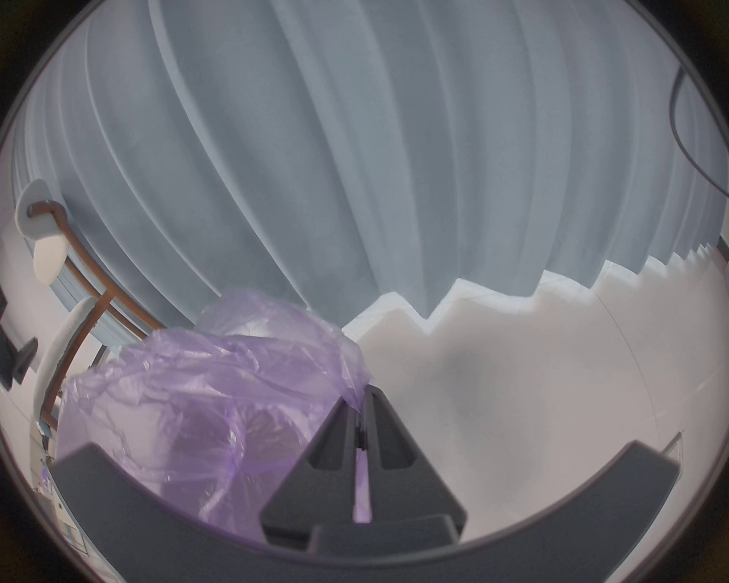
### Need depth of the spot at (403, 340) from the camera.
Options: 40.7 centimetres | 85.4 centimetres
40.7 centimetres

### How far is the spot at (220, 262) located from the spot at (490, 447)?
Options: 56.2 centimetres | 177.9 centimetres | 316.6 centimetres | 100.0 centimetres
56.2 centimetres

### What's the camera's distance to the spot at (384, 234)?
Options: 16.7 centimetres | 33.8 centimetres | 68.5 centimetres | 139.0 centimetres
33.8 centimetres

